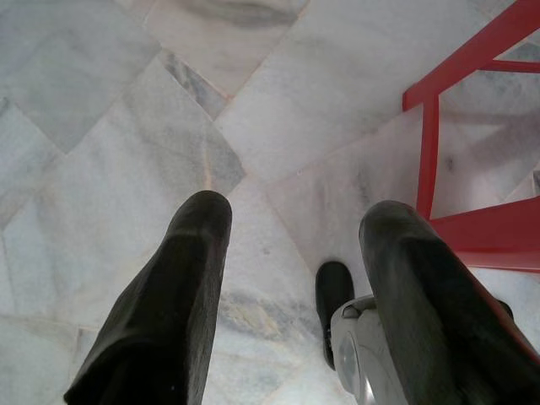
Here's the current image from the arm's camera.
What's the z-distance of the spot at pixel 160,65 from the camera? No need to be exact. Spell it out. twenty-eight inches
Is the camera more than 10 inches away from the spot at pixel 260,43? (yes/no) yes
depth of the spot at pixel 321,46
No need to be exact. Spell it out. twenty-seven inches
I want the one farther from the camera, the spot at pixel 378,177 or the spot at pixel 2,84. the spot at pixel 2,84
Give me the range from the camera to the spot at pixel 26,277. No need to be exact. Spell it out. twenty-nine inches
Distance of the spot at pixel 54,12 from the lens? No need to be exact. Spell it out. thirty-one inches
